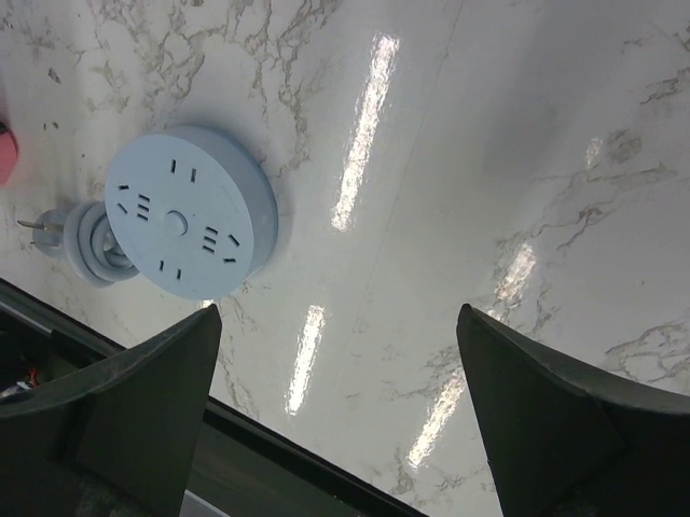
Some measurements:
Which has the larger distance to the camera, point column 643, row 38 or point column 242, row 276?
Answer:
point column 242, row 276
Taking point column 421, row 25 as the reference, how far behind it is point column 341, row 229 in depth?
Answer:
57 mm
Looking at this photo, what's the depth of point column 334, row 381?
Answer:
289 mm
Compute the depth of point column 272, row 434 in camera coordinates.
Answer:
344 mm
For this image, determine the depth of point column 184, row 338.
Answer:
118 mm
